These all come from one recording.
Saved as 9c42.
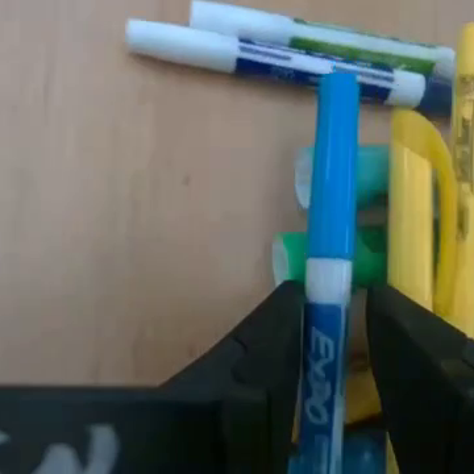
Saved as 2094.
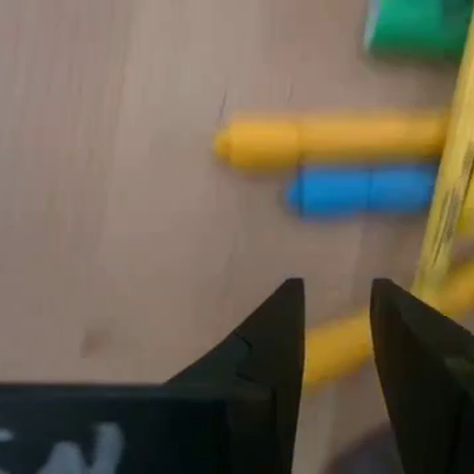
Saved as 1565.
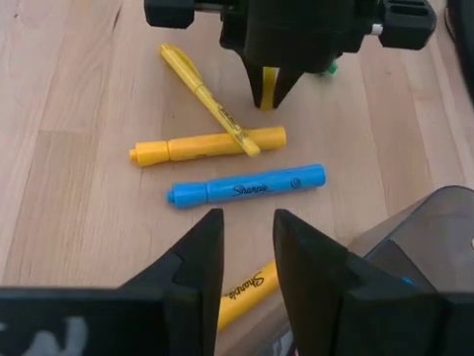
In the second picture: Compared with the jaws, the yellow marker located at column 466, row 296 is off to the right.
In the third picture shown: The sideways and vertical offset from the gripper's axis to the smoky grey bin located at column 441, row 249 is 14.5 cm to the right and 6.6 cm down.
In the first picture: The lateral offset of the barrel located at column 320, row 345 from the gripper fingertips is 0.4 cm to the left.
